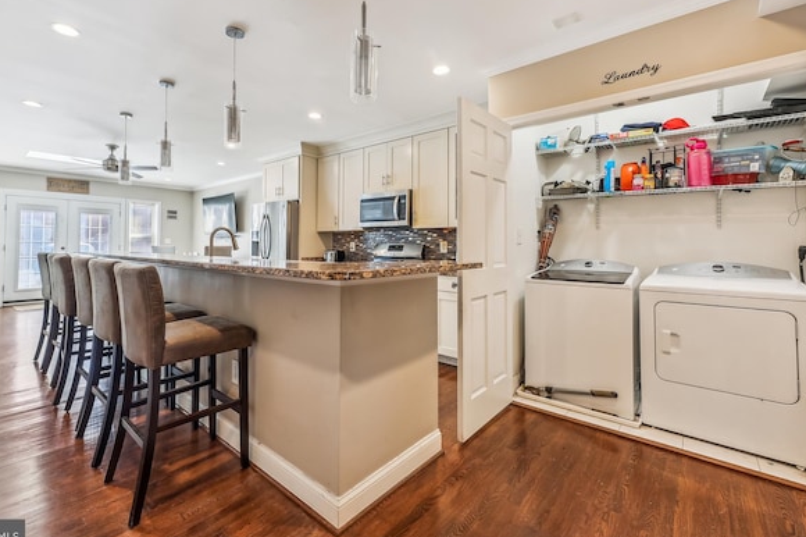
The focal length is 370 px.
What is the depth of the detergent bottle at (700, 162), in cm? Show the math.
Edges: (697, 137), (700, 187)
Actual span ≈ 33.3 cm
Span in pixels = √((700 - 697)² + (187 - 137)²) = 50 px
Depth = focal length × actual span / span in pixels = 370 × 33.3 / 50 = 246.4 cm
